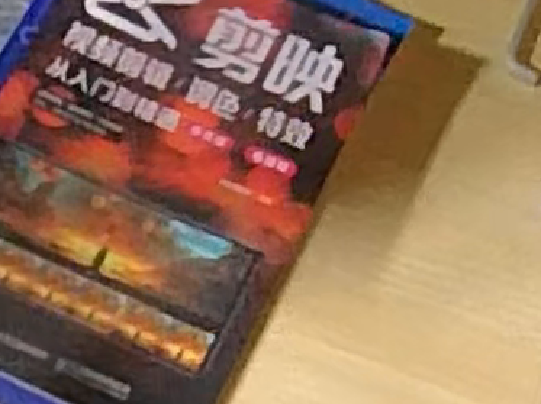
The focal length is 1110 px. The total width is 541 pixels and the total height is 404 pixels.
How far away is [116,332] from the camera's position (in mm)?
531

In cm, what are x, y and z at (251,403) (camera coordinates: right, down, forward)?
(-1.0, 10.3, 56.8)

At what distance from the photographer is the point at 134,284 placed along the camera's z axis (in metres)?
0.54

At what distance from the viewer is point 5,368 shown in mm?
529

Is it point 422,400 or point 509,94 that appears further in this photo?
point 509,94

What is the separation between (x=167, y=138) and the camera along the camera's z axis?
57.0cm

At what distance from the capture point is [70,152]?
567mm

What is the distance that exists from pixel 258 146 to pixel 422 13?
14.5 cm

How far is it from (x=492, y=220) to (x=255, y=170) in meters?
0.13

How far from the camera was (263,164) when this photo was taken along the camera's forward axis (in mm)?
562

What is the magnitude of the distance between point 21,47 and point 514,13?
0.890 feet

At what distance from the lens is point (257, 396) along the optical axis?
1.868 feet

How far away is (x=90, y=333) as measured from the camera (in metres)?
0.53

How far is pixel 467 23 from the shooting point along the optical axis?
0.64 metres

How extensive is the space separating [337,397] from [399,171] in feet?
0.43

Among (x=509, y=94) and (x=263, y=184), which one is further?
(x=509, y=94)

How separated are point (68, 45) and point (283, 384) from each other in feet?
0.68

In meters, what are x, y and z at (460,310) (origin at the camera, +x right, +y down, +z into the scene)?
(0.099, 0.056, 0.574)

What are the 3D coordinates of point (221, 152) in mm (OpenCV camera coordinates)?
(-25, -25, 567)

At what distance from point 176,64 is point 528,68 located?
19.7cm
